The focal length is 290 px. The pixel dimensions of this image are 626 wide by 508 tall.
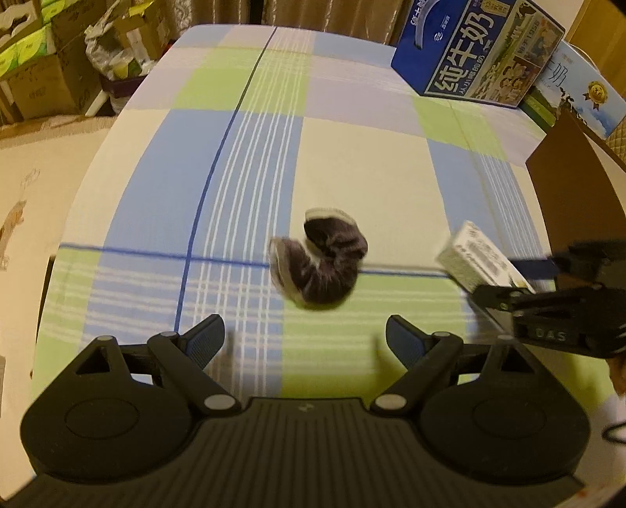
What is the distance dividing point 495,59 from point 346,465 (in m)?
0.507

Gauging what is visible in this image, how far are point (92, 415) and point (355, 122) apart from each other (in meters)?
0.327

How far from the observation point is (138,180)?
0.223 meters

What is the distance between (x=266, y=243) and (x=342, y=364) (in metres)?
0.102

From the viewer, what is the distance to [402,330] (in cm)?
12.0

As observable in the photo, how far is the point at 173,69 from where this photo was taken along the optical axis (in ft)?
1.017

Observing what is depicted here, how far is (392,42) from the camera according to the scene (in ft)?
3.643

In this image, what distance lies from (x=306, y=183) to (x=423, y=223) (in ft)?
0.361

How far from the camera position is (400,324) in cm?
12.4

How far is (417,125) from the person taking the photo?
1.047 feet

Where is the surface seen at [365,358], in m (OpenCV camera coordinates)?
(0.040, 0.075, 0.186)

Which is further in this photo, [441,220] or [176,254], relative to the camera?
[441,220]

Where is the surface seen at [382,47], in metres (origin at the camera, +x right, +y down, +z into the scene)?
(0.138, -0.368, 0.430)

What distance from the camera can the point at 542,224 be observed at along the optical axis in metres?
0.283

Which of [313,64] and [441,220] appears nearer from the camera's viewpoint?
[441,220]

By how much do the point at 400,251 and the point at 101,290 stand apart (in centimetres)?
23.6

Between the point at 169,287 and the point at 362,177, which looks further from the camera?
the point at 362,177

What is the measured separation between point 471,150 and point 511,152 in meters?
0.103

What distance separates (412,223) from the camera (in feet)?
0.804

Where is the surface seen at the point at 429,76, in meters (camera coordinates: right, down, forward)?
(0.171, -0.239, 0.328)

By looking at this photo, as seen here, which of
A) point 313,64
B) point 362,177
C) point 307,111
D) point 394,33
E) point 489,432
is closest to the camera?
point 489,432

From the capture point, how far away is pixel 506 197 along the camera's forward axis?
0.950ft

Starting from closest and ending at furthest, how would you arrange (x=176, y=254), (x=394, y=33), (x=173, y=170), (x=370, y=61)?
(x=176, y=254)
(x=173, y=170)
(x=370, y=61)
(x=394, y=33)
